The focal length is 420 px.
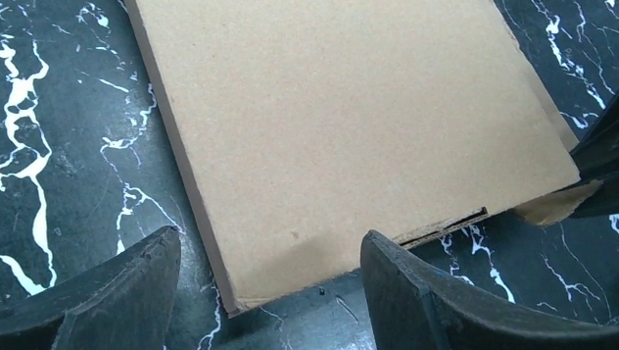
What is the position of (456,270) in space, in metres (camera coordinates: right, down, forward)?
(0.086, 0.056, 0.255)

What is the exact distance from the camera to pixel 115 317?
0.087 m

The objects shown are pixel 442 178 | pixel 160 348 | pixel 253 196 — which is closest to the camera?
pixel 160 348

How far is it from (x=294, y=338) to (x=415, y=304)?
0.450 feet

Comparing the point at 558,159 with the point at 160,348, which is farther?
the point at 558,159

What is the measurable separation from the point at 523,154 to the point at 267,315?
15.0cm

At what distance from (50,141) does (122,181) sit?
1.72 inches

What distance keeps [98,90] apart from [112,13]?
2.13 inches

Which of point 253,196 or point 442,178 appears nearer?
point 253,196

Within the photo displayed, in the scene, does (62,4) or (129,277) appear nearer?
(129,277)

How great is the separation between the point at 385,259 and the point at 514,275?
0.603 feet

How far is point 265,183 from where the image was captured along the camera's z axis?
0.563 feet

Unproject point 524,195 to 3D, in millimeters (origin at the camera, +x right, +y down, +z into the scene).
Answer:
(101, 10, 207)

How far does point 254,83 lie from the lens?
0.610 ft

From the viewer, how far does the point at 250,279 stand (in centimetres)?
15.7

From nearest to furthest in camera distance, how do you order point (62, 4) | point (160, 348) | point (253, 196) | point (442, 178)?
point (160, 348) < point (253, 196) < point (442, 178) < point (62, 4)

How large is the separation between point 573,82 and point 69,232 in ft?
1.191

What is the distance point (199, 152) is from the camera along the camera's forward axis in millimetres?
168

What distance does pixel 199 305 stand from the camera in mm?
207

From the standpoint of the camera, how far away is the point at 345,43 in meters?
0.207

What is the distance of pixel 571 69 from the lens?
34.5cm

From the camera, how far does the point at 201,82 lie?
0.179 metres

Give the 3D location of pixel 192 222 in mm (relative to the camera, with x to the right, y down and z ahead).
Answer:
(-62, 25, 220)
